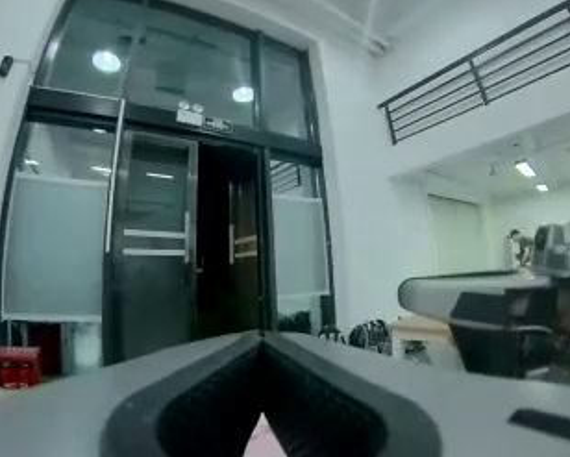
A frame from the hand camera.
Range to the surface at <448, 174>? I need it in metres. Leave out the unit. 4.913
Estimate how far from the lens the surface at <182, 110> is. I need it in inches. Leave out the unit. 103.4
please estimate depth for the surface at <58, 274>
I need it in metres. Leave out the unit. 1.939
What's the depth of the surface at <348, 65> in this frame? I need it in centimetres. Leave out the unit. 414.3
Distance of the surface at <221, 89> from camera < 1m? No.
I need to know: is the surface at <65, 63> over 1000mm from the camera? Yes.
